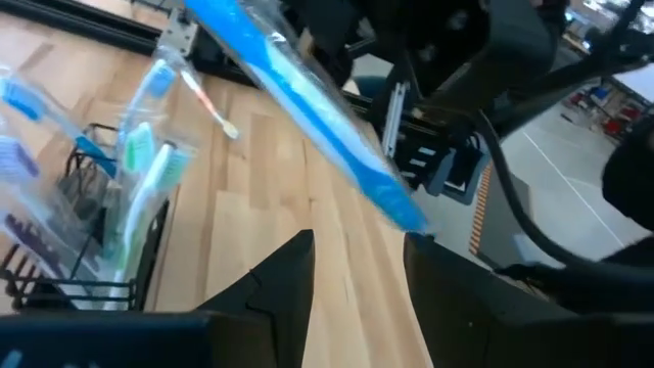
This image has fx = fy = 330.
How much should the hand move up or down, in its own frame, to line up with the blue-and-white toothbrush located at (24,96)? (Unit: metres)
Shift 0.038 m up.

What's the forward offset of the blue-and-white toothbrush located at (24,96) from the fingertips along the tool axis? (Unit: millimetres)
About 122 mm.

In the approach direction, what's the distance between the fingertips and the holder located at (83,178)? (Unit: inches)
Estimated 7.2 in.

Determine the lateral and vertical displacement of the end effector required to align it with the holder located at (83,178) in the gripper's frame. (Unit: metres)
Move the gripper 0.234 m left and 0.038 m down.

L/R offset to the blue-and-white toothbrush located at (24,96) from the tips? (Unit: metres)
Looks like 0.209 m left.

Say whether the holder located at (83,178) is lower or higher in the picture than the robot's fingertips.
In the picture, the holder located at (83,178) appears higher than the robot's fingertips.

